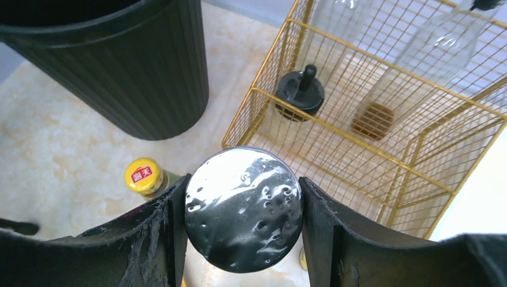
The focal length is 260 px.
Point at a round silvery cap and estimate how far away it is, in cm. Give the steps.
Position in the image: (239, 228)
Edge pixels: (184, 208), (302, 212)
Apparent size = √((302 − 184)² + (212 − 208)²) = 118 px
Actual size ≈ 5.3 cm
Depth = focal length × actual size / apparent size = 260 × 5.3 / 118 = 11.7 cm
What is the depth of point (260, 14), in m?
0.572
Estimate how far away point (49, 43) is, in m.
0.202
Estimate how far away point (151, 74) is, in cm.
28.3
